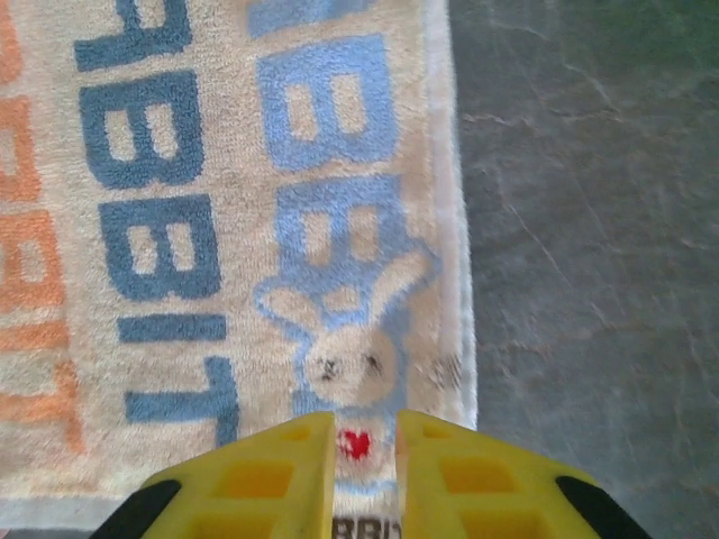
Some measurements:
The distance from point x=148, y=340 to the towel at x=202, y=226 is 0.045 m.
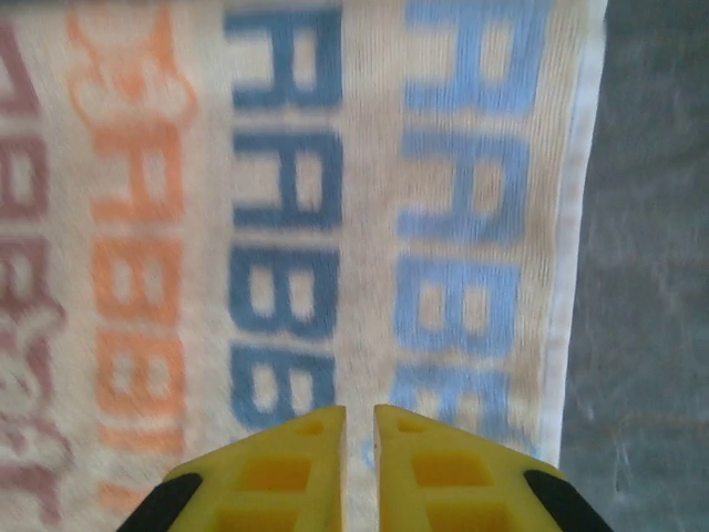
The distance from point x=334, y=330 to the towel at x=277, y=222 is 0.044 m.
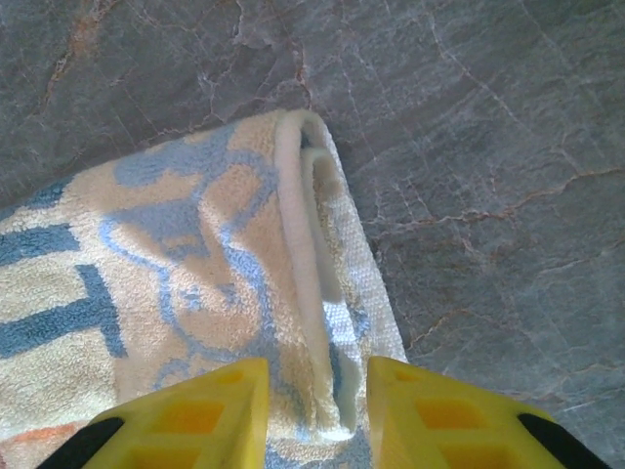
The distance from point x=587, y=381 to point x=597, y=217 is 0.045 m.
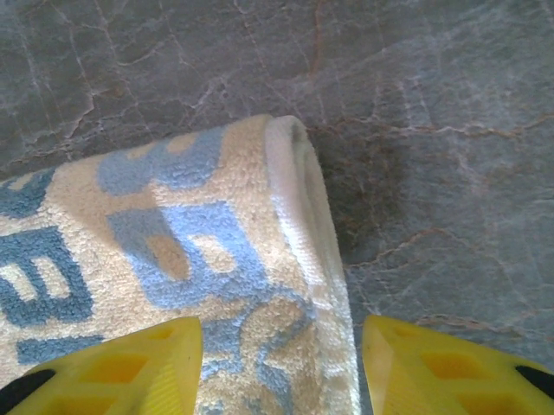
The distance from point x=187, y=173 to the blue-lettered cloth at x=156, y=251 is 0.026 m.
